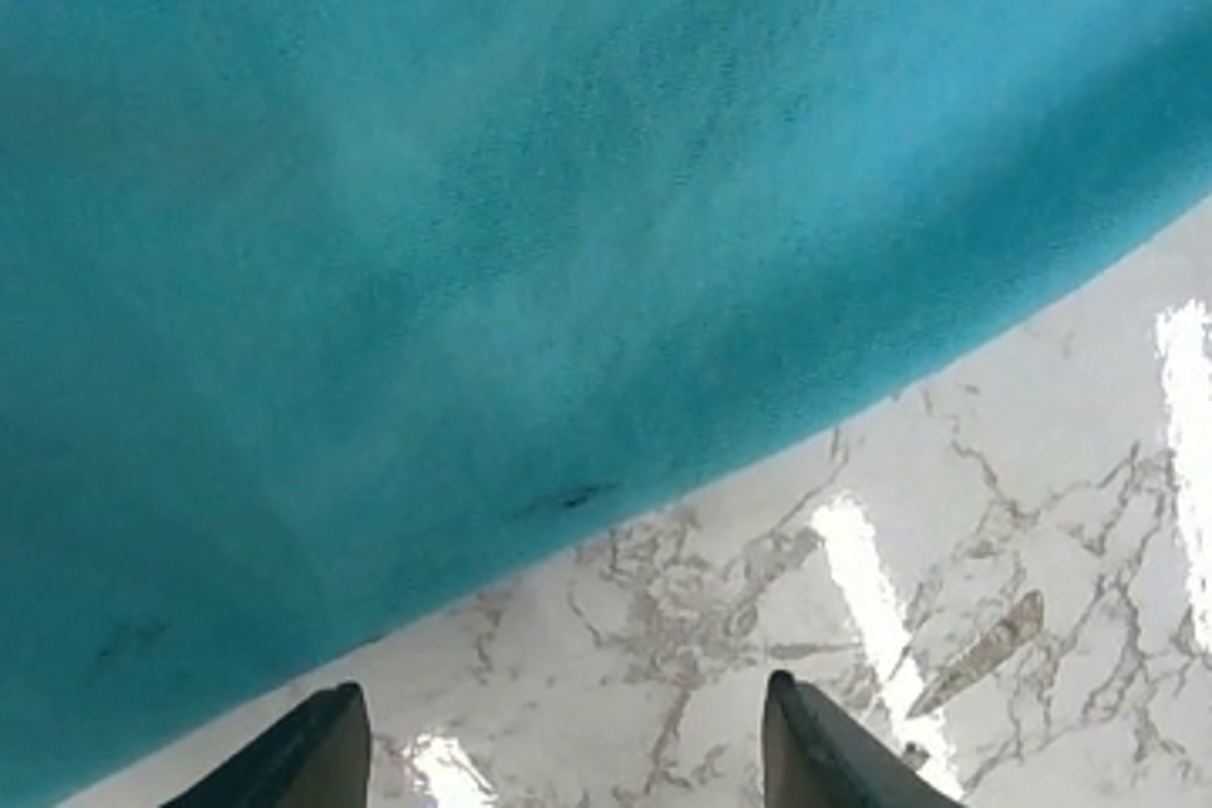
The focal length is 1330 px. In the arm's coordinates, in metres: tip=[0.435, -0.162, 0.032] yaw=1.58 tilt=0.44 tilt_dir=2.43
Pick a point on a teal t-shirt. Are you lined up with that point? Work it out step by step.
Teal t-shirt: pixel (318, 170)
Going straight down, the gripper lands at: (511, 615)
Error right in the image ≈ -0.018 m
Error up in the image ≈ 0.059 m
Image right, in the arm's axes = (cos(yaw), sin(yaw)) = (cos(1.58), sin(1.58)) = (-0.009, 1.000)
Image up, in the arm's axes = (-sin(yaw), cos(yaw)) = (-1.000, -0.009)
Move = error right * image right + error up * image up = -0.018 * (-0.009, 1.000) + 0.059 * (-1.000, -0.009) = (-0.059, -0.019) m
Goal = tip + move = (0.435, -0.162) + (-0.059, -0.019) = (0.376, -0.181) m
Distance to move = sqrt((-0.059)^2 + (-0.019)^2) = 0.062 m
Lined up (within 0.02 m)? 0.062 >= 0.02, so no
